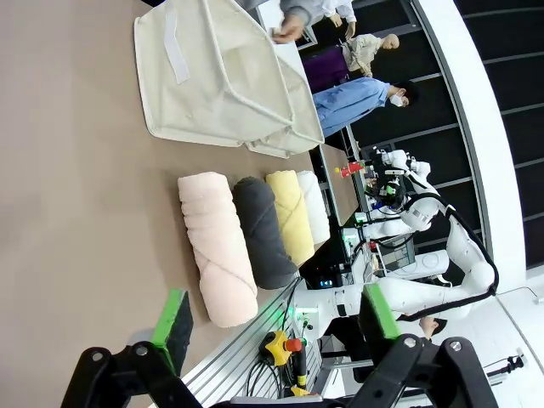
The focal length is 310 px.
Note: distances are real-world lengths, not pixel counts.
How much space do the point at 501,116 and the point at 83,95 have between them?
14.780 ft

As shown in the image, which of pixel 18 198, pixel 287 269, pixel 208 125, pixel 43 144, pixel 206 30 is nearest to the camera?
pixel 18 198

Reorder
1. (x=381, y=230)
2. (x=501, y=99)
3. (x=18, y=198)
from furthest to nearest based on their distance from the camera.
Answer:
(x=501, y=99), (x=381, y=230), (x=18, y=198)

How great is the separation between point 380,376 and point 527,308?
173.07 inches

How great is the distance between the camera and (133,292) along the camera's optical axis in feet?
1.041

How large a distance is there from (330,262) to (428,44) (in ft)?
11.210

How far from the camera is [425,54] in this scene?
3.478 m

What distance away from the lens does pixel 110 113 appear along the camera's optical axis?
340 mm

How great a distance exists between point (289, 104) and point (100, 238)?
45.1 cm

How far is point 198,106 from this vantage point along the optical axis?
38.1 cm

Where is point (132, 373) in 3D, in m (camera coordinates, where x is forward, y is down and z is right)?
(0.093, 0.060, -0.050)

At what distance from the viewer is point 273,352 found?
0.781 metres

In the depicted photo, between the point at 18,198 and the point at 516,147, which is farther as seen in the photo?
the point at 516,147

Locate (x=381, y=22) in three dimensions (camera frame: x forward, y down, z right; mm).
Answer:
(3577, -2597, 1526)

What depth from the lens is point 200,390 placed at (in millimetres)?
547

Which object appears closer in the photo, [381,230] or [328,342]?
[381,230]

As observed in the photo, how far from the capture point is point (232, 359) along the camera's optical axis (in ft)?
2.228

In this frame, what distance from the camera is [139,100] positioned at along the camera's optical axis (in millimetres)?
395

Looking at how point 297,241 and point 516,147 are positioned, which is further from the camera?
point 516,147

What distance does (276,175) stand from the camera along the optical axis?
0.704 m

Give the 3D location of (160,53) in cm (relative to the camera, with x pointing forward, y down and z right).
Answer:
(38.0, -22.0, -15.8)

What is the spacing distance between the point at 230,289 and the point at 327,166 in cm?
170.2

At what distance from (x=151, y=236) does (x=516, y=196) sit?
14.877ft
